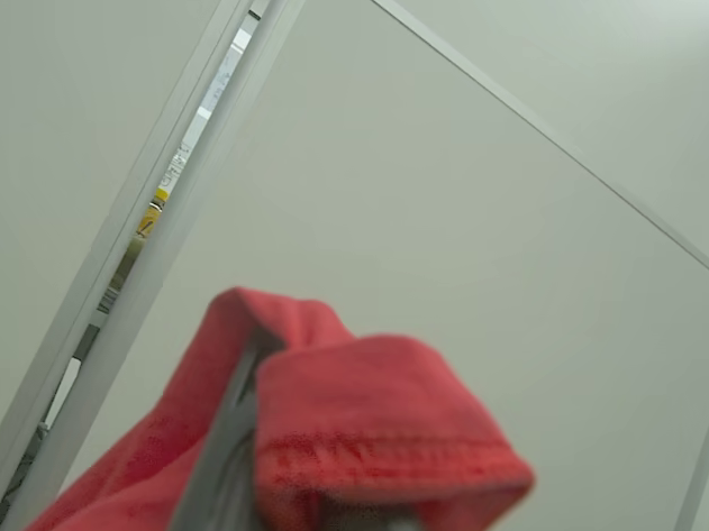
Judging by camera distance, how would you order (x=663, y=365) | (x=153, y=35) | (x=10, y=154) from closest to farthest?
(x=10, y=154) < (x=153, y=35) < (x=663, y=365)

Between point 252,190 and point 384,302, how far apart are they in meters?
0.22

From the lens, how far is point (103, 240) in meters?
0.54

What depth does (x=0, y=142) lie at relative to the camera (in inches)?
19.23

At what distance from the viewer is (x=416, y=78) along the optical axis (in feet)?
2.32

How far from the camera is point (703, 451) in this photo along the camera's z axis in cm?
109.8

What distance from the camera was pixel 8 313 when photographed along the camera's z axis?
19.61 inches

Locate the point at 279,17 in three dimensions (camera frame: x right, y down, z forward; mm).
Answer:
(-85, -277, 617)

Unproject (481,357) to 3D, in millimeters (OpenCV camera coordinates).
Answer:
(177, 130, 788)

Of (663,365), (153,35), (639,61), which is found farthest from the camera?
(663,365)

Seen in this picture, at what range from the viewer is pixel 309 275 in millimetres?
644

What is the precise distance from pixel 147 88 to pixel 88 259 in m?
0.19

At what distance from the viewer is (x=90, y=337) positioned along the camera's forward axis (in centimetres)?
54.4

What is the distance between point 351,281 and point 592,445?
54.9 centimetres

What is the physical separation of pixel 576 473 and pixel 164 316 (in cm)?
72.2

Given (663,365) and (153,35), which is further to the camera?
(663,365)

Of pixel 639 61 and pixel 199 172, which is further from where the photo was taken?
pixel 639 61

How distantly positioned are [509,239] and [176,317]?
0.48 meters

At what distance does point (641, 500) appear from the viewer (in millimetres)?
1009

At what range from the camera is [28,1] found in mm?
495

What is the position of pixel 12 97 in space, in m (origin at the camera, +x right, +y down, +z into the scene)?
(-0.321, -0.160, 0.492)

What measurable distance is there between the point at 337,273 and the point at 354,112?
0.19 metres
